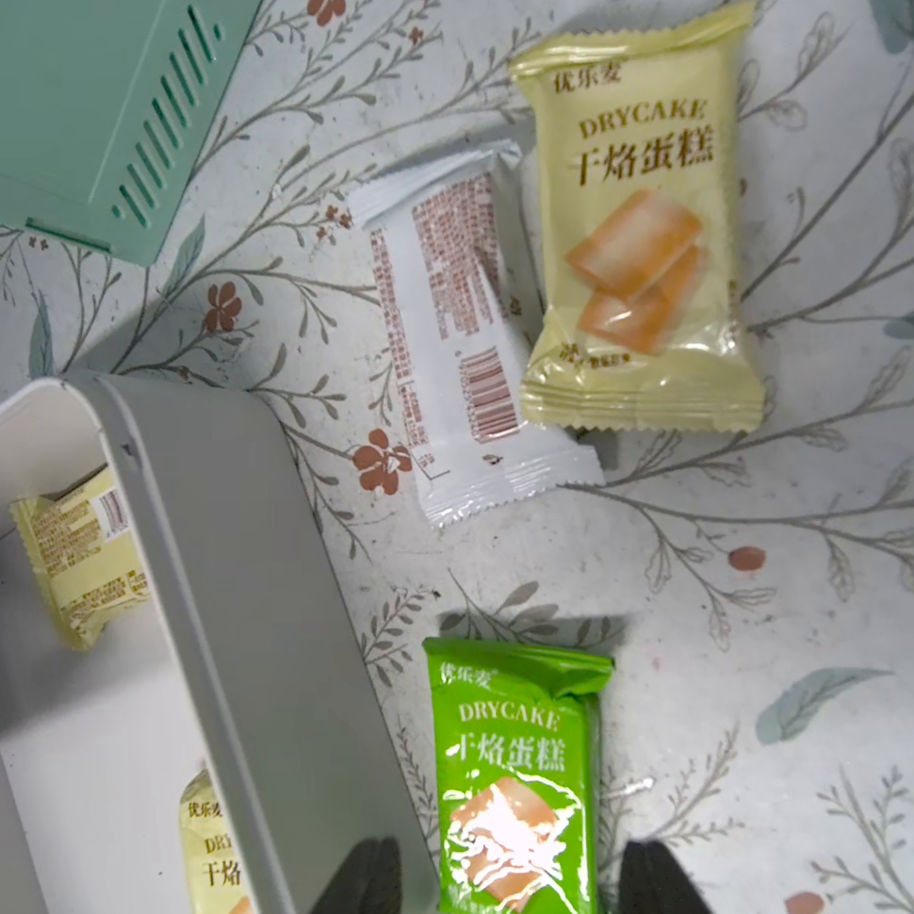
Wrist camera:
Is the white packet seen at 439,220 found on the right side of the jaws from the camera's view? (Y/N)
N

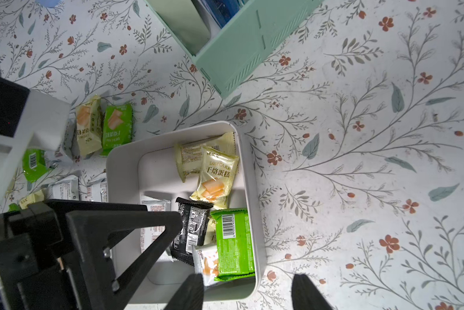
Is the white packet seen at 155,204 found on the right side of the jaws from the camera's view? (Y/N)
N

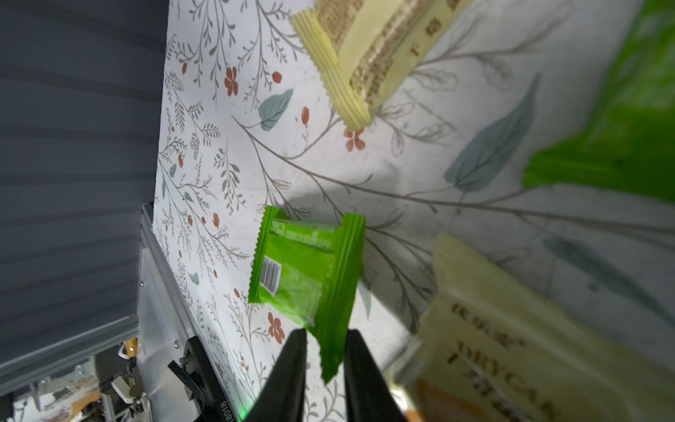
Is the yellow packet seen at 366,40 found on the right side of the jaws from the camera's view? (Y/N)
Y

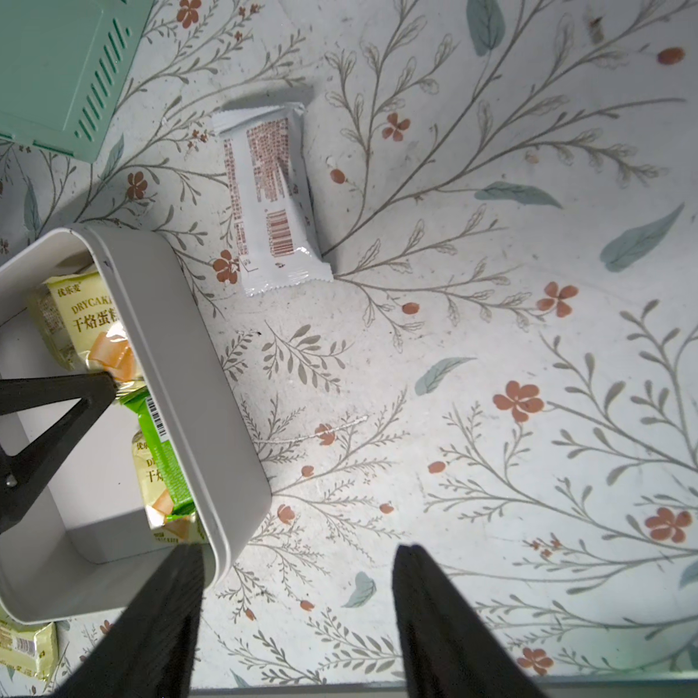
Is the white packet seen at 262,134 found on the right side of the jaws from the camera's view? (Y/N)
N

